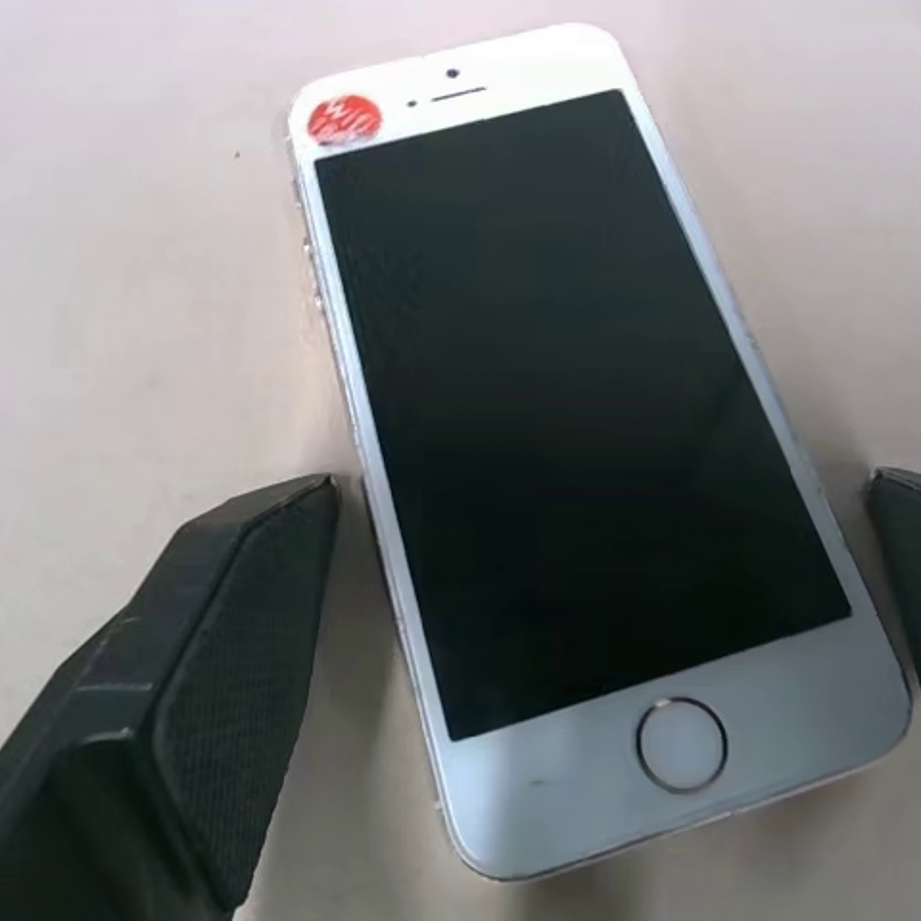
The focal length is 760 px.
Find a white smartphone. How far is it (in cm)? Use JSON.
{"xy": [649, 651], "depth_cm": 8.7}
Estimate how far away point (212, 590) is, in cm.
6.6
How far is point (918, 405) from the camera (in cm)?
10.8
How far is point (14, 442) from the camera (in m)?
0.107
